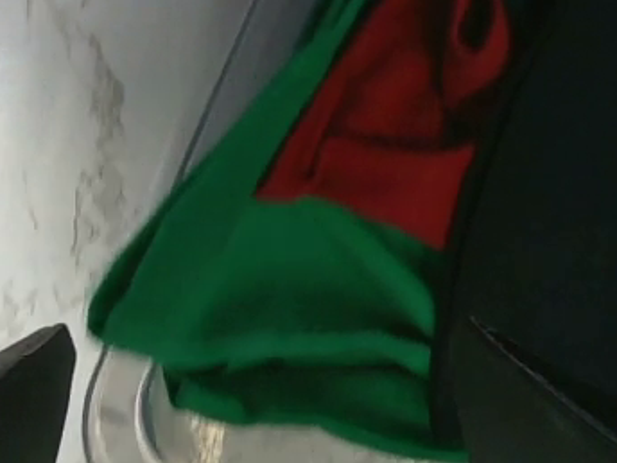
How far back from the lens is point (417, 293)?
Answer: 22.7 centimetres or so.
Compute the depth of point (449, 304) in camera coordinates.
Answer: Maybe 22.3 centimetres.
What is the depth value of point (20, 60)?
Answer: The depth is 21.5 centimetres.
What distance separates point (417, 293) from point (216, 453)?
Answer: Somewhere around 11.0 centimetres.
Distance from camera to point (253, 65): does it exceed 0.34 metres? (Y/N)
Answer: N
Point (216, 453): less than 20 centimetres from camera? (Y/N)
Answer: N
